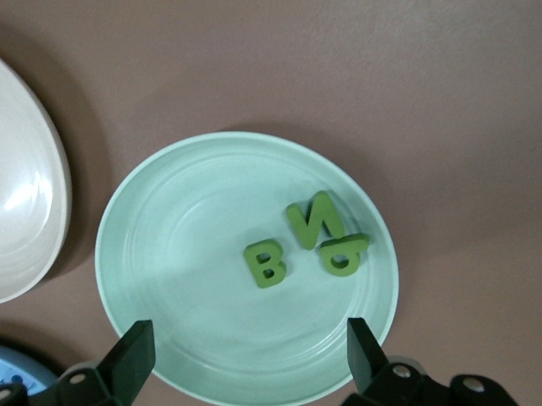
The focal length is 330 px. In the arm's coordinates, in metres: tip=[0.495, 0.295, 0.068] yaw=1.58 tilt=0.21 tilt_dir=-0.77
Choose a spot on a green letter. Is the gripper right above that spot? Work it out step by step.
Green letter: pixel (264, 254)
Spot straight below the gripper: (268, 269)
Gap right in the picture ≈ -0.003 m
Gap up in the picture ≈ 0.009 m
Picture right, in the arm's axes = (cos(yaw), sin(yaw)) = (cos(1.58), sin(1.58)) = (-0.009, 1.000)
Picture up, in the arm's axes = (-sin(yaw), cos(yaw)) = (-1.000, -0.009)
Move = gap right * picture right + gap up * picture up = -0.003 * (-0.009, 1.000) + 0.009 * (-1.000, -0.009) = (-0.009, -0.003) m
Target = tip + move = (0.495, 0.295) + (-0.009, -0.003) = (0.486, 0.292) m
Distance to move = sqrt((-0.009)^2 + (-0.003)^2) = 0.009 m
Lined up (within 0.02 m)? 0.009 < 0.02, so yes
